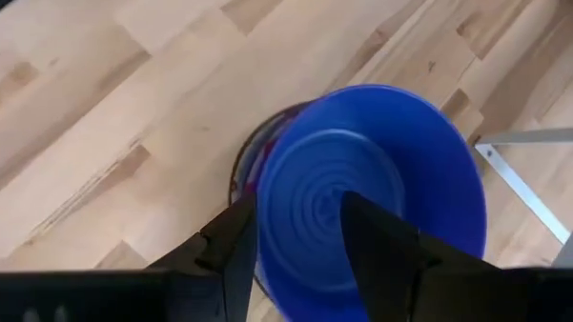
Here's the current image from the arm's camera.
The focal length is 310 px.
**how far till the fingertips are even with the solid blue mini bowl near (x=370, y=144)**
Looks like 7.8 centimetres.

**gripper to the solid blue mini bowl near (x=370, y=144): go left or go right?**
Right, judging by the image.

